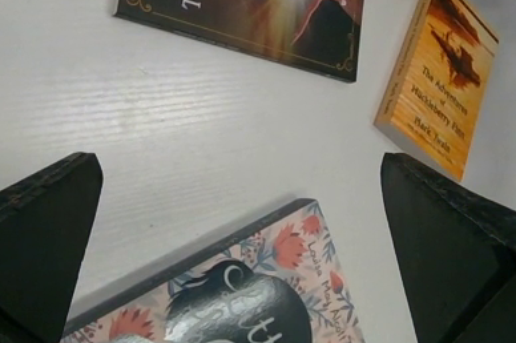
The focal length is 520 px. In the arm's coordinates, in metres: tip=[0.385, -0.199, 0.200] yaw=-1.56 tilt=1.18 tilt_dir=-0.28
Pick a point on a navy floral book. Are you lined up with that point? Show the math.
Navy floral book: at (229, 339)
Spot straight below the gripper: (68, 187)
Error right in the picture ≈ 0.100 m
Error up in the picture ≈ -0.094 m
Picture right, in the arm's axes = (cos(yaw), sin(yaw)) = (cos(-1.56), sin(-1.56)) = (0.011, -1.000)
Picture up, in the arm's axes = (-sin(yaw), cos(yaw)) = (1.000, 0.011)
Move = error right × picture right + error up × picture up = 0.100 × (0.011, -1.000) + (-0.094) × (1.000, 0.011) = (-0.093, -0.101) m
Target = tip + move = (0.385, -0.199) + (-0.093, -0.101) = (0.292, -0.300) m
Length of the move = √((-0.093)² + (-0.101)²) = 0.137 m
Lined up (within 0.02 m)? 0.137 ≥ 0.02, so no
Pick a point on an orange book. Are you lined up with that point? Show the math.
Orange book: at (438, 80)
Spot straight below the gripper: (68, 187)
Error right in the picture ≈ 0.322 m
Error up in the picture ≈ 0.102 m
Picture right, in the arm's axes = (cos(yaw), sin(yaw)) = (cos(-1.56), sin(-1.56)) = (0.011, -1.000)
Picture up, in the arm's axes = (-sin(yaw), cos(yaw)) = (1.000, 0.011)
Move = error right × picture right + error up × picture up = 0.322 × (0.011, -1.000) + 0.102 × (1.000, 0.011) = (0.106, -0.321) m
Target = tip + move = (0.385, -0.199) + (0.106, -0.321) = (0.491, -0.520) m
Length of the move = √(0.106² + (-0.321)²) = 0.338 m
Lined up (within 0.02 m)? 0.338 ≥ 0.02, so no
